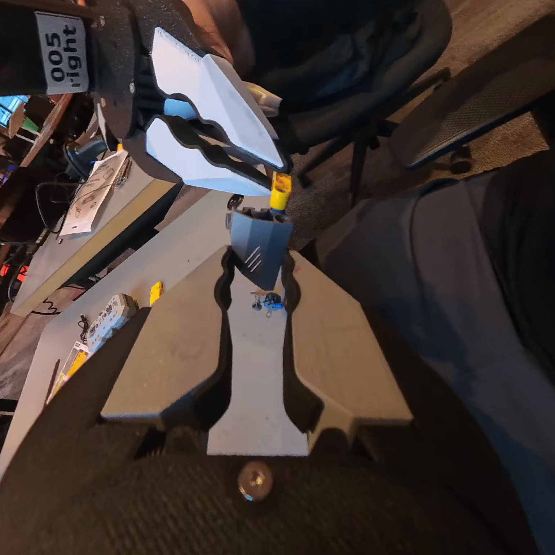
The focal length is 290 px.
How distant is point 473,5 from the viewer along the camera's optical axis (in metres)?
1.273

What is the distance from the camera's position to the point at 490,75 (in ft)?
1.067

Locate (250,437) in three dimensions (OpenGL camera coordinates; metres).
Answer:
(-0.027, -0.150, -0.270)

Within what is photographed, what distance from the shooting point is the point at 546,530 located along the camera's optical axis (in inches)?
8.03

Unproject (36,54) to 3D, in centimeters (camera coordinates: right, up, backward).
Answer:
(-13.3, 12.2, -15.1)

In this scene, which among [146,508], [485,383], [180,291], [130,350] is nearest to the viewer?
[146,508]

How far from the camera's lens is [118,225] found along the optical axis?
1.766 feet

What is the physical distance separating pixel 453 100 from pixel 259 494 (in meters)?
0.423

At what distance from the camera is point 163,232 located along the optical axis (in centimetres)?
56.1

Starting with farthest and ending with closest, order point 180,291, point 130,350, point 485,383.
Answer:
1. point 485,383
2. point 180,291
3. point 130,350

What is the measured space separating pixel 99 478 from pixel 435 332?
311mm

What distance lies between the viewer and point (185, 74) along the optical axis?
13.9 centimetres

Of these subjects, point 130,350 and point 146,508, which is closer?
point 146,508

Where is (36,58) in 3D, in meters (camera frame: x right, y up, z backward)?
(-0.133, 0.120, -0.151)

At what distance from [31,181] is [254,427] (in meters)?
1.172

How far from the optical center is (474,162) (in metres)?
0.988

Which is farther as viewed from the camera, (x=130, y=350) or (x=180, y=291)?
(x=180, y=291)

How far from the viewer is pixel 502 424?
239mm

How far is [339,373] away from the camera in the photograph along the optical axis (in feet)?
0.243

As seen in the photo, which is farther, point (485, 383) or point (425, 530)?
point (485, 383)

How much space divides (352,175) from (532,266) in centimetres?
94.4

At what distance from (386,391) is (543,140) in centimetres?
118.6

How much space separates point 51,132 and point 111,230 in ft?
9.931
